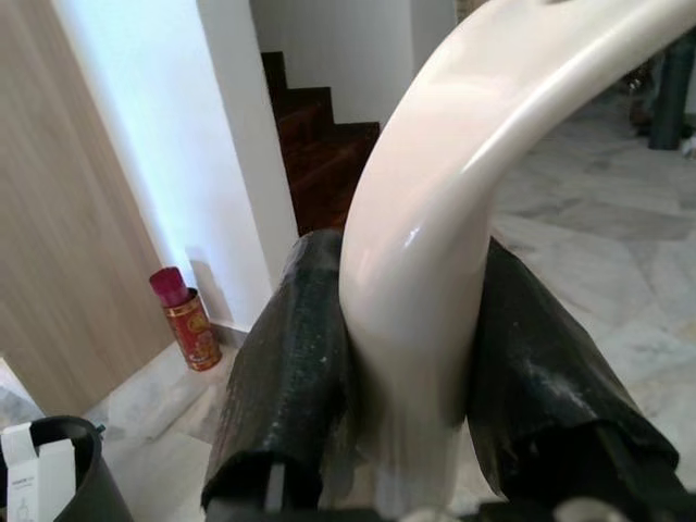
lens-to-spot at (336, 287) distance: 7 cm
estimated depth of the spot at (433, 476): 8 cm
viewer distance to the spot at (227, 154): 97 cm
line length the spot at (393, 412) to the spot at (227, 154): 97 cm
